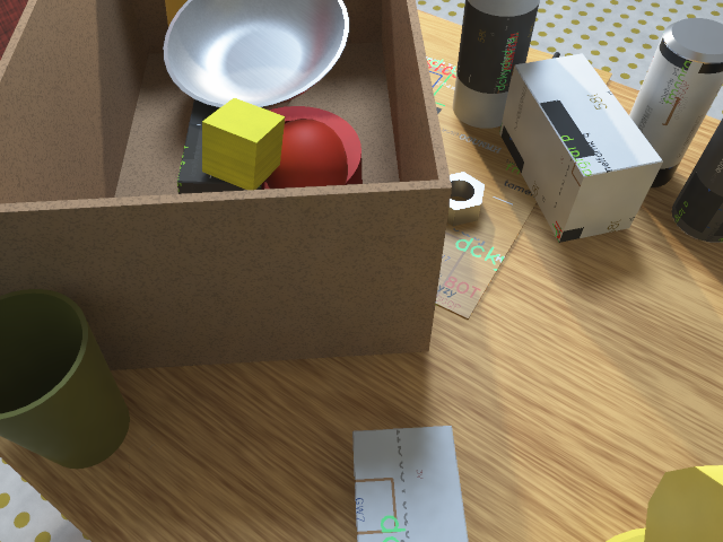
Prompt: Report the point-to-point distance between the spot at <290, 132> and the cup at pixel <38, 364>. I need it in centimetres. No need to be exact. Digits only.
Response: 22

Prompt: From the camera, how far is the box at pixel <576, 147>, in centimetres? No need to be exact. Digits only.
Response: 46

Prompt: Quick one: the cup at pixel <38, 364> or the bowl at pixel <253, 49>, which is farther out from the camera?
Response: bowl

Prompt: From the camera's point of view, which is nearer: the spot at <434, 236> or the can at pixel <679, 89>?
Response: spot at <434, 236>

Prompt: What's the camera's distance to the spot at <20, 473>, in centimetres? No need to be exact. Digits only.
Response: 41

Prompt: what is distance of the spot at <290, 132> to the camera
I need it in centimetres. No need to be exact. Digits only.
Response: 42

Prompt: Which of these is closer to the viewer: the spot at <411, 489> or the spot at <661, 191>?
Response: spot at <411, 489>

